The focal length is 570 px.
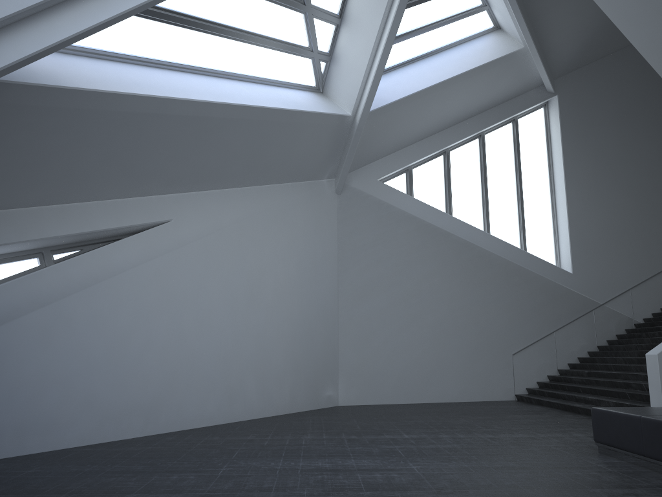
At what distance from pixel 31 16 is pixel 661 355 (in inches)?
412

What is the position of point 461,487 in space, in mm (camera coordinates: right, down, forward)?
(1259, 2298, 5514)

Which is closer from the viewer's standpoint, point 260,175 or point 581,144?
point 260,175

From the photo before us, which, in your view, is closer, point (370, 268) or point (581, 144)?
point (370, 268)

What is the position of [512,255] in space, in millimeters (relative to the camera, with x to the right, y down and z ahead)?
(5403, 221, 17021)

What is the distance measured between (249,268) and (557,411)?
24.8 feet

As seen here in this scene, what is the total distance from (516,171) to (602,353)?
19.8 feet

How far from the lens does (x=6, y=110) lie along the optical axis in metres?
6.92

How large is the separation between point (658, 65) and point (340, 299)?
8799mm

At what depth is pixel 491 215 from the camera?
17762mm

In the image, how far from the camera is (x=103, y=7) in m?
6.69

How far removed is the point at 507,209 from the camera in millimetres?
17998

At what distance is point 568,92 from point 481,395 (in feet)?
33.7

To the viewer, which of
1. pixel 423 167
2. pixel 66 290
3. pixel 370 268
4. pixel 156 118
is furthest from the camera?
pixel 423 167

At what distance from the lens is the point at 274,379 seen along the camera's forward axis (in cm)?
1233

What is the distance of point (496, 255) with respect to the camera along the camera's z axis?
55.3ft

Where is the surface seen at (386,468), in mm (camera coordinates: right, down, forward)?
(625, 2480, 6478)

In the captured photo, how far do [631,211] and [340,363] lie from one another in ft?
36.6

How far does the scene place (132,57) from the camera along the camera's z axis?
30.0 ft

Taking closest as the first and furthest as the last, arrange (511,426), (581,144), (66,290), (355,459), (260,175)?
1. (355,459)
2. (66,290)
3. (511,426)
4. (260,175)
5. (581,144)

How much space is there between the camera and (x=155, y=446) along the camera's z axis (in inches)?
318

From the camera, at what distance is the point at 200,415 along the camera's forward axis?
33.7 ft
